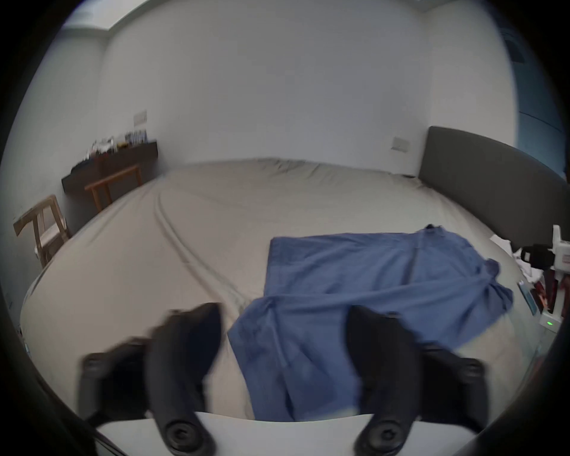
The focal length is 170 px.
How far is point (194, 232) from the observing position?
39.0 centimetres

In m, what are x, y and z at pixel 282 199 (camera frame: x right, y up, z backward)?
(-0.009, 0.098, -0.574)

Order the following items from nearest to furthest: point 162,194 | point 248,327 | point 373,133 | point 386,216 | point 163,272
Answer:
1. point 248,327
2. point 163,272
3. point 386,216
4. point 162,194
5. point 373,133

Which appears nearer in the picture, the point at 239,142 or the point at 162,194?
the point at 162,194

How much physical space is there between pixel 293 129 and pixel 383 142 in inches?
27.48

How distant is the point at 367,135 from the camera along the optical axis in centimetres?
104.7

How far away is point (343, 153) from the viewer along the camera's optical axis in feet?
3.72

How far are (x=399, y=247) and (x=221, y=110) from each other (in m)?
1.29

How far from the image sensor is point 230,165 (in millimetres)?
1043

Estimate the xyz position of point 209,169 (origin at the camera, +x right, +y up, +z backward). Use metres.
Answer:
(-0.468, 0.363, -0.955)

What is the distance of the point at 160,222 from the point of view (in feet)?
1.40

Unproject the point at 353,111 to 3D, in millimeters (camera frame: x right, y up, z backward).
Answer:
(487, 829, -963)

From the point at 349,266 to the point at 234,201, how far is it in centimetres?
41.8

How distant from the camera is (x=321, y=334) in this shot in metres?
0.20

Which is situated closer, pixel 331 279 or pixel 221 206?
pixel 331 279

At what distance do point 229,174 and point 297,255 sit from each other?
697 millimetres

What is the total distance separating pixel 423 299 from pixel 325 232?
0.877ft

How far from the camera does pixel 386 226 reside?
443mm

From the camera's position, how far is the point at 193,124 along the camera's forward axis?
99.8 centimetres

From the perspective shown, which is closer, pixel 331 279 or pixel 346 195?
pixel 331 279

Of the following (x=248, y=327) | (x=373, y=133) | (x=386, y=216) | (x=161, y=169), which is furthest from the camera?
(x=161, y=169)

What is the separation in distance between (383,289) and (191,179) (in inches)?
36.74

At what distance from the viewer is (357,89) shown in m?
0.86
